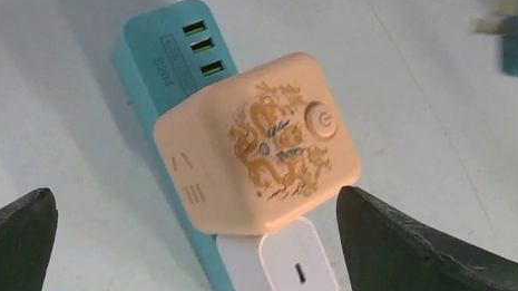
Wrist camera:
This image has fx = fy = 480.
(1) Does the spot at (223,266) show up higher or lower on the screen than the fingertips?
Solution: In the 2D image, the spot at (223,266) appears lower than the fingertips.
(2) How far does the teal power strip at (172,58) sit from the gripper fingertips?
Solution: 9.8 centimeters from the fingertips.
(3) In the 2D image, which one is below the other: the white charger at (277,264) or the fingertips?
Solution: In the 2D image, the white charger at (277,264) is below the fingertips.
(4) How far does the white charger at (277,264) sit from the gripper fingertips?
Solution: 5.5 centimeters from the fingertips.
